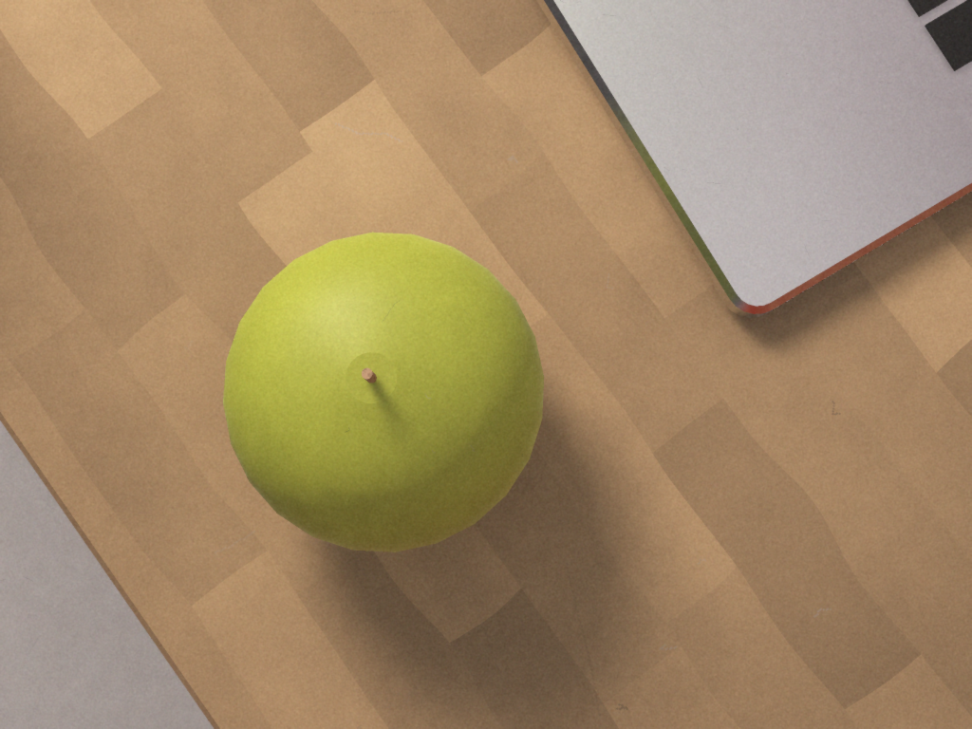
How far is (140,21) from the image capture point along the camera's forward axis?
0.385 m

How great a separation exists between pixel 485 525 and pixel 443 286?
0.090m

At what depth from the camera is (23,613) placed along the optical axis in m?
1.296

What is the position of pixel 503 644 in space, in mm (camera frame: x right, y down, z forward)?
(5, 80, 365)

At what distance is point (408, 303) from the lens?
30.2 cm

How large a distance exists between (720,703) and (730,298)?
0.116m

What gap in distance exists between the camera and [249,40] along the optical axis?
1.262 ft

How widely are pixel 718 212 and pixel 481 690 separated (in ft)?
0.502

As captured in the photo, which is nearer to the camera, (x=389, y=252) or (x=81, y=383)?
(x=389, y=252)

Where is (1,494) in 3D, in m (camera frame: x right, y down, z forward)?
(-0.498, 0.133, 1.309)

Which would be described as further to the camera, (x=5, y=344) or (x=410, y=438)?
(x=5, y=344)

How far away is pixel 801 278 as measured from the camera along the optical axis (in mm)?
364

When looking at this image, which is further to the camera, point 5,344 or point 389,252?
point 5,344

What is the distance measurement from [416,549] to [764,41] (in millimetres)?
179

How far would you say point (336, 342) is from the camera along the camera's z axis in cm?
29.8

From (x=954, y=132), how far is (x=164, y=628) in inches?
10.60

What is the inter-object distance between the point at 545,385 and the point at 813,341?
0.262 ft

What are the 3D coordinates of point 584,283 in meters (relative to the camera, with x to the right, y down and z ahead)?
(0.029, -0.024, 0.376)

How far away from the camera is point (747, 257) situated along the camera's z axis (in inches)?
14.35

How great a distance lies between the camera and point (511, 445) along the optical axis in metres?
0.312

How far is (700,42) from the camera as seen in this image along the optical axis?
0.371 metres
